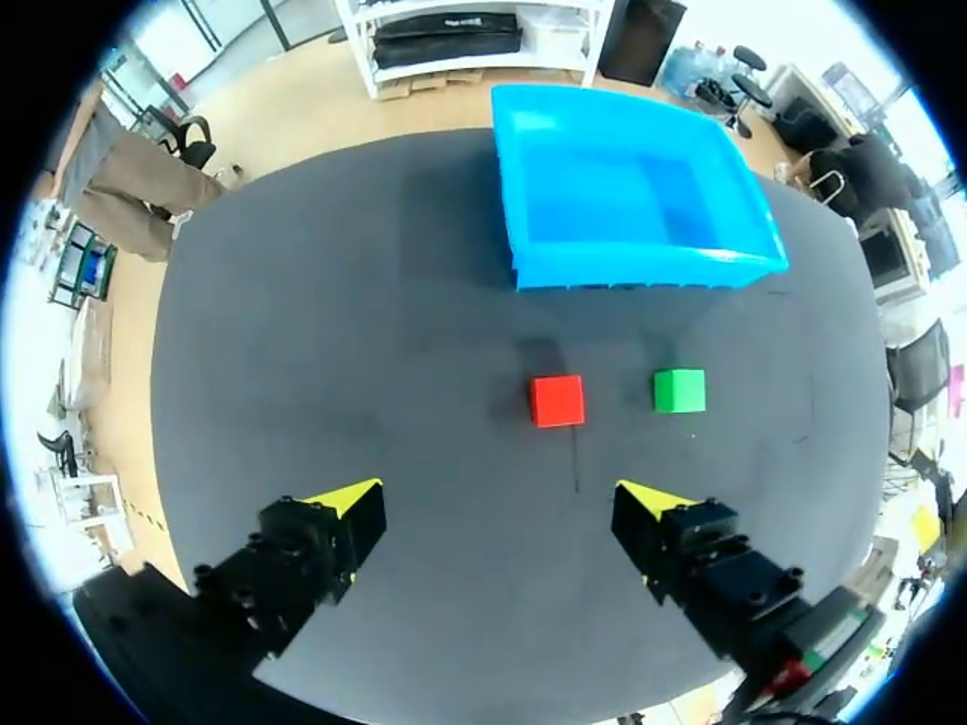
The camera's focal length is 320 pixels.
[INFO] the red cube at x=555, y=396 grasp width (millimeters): 32
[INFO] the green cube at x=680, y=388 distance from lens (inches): 8
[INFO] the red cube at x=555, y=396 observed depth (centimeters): 19
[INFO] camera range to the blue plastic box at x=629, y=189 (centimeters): 24
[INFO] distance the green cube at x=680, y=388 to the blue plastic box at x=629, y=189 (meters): 0.18
